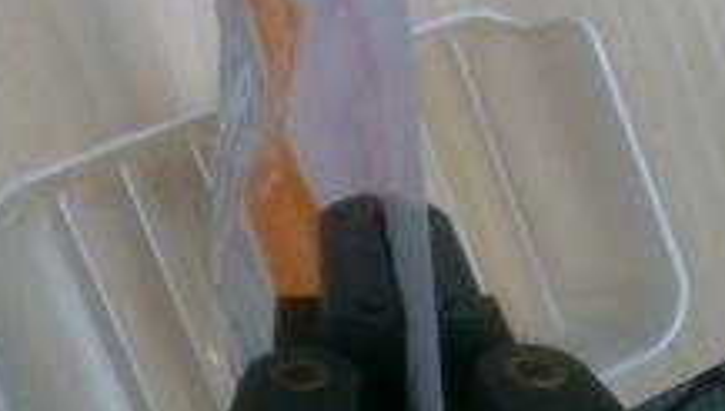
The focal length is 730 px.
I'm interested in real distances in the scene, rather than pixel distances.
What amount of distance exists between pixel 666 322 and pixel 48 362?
24.7cm

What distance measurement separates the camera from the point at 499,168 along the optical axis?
34.5 cm

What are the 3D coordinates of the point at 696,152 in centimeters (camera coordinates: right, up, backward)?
(16.4, 2.6, -37.1)

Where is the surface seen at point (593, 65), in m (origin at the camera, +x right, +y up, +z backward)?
(0.082, 0.051, -0.268)

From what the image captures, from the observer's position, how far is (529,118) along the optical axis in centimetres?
33.4

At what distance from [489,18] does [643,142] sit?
0.321 feet

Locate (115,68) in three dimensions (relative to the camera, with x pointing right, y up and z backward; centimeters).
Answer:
(-10.7, 5.9, -30.8)

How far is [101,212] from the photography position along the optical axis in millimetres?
307

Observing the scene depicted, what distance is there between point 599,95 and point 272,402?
23.1 cm

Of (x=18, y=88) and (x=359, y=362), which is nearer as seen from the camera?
(x=359, y=362)

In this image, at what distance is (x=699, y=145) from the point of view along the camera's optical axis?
371 mm

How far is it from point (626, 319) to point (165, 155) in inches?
7.97

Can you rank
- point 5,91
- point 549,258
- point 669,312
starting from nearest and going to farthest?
point 669,312
point 5,91
point 549,258

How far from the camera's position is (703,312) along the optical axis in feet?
1.227

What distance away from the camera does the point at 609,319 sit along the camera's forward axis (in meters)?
0.309

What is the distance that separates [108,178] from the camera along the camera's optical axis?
0.307 m

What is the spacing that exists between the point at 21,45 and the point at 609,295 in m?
0.271

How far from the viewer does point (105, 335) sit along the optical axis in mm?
307

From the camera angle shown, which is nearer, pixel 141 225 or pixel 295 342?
pixel 295 342

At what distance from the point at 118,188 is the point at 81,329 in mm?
62

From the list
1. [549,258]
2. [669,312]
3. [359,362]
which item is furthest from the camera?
[549,258]

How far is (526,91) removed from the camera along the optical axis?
34.8 centimetres

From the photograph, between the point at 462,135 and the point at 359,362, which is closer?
the point at 359,362
